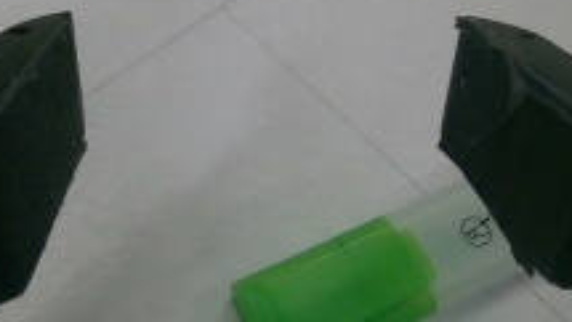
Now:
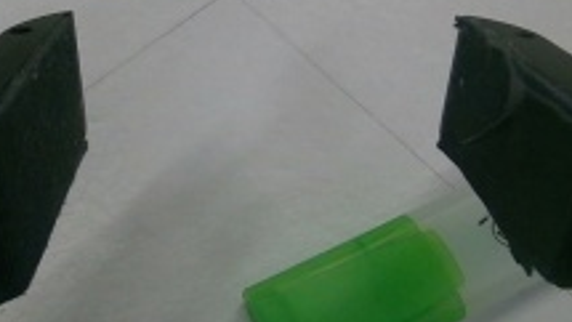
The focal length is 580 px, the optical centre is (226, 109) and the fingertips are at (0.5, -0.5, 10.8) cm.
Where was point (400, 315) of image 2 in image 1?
[376, 307]
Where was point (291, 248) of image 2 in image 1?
[275, 247]
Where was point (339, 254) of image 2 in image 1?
[320, 251]
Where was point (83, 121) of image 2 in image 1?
[82, 122]
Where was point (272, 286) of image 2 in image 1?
[258, 280]
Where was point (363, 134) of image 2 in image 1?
[343, 142]
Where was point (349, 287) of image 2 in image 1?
[329, 282]
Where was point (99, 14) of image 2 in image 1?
[97, 28]
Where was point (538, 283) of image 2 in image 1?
[522, 282]
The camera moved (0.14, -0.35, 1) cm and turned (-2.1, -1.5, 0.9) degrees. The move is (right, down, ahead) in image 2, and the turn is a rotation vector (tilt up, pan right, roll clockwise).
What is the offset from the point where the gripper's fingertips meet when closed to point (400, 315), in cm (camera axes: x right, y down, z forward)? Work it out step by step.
Same point in image 1: (376, 307)
Lens distortion: small
Corrected for the turn = (376, 307) rotated by (2.1, 1.5, -0.9) degrees = (393, 282)
Shift in y = 282 − 315 = -33 px
Pixels from centre = 282 − 109 = 173 px
Depth = (focal length × move down − pixels from centre × move ahead) / shift = (580 × (-0.35) − 173 × 1) / (-33) = (-203 − 173) / (-33) = -376 / (-33) = 11.4 cm
Right of the camera = (x − centre x) × depth / focal length = (400 − 226) × 11.4 / 580 = 3.4 cm
Down from the camera = (y − centre y) × depth / focal length = (315 − 109) × 11.4 / 580 = 4.0 cm
Offset = (right, down, depth) − fingertips = (3.4, 4.0, 11.4) − (0.5, -0.5, 10.8) = (2.9, 4.5, 0.6) cm
Between the fingers? no
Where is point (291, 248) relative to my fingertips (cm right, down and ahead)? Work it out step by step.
Same point in image 1: (275, 247)
Lens distortion: small
Corrected for the turn = (275, 247) rotated by (2.1, 1.5, -0.9) degrees = (292, 224)
Shift in y = 224 − 248 = -24 px
Pixels from centre = 224 − 109 = 115 px
Depth = (focal length × move down − pixels from centre × move ahead) / shift = (580 × (-0.35) − 115 × 1) / (-24) = (-203 − 115) / (-24) = -318 / (-24) = 13.2 cm
Right of the camera = (x − centre x) × depth / focal length = (291 − 226) × 13.2 / 580 = 1.5 cm
Down from the camera = (y − centre y) × depth / focal length = (248 − 109) × 13.2 / 580 = 3.2 cm
Offset = (right, down, depth) − fingertips = (1.5, 3.2, 13.2) − (0.5, -0.5, 10.8) = (1.0, 3.7, 2.4) cm
Between the fingers? no
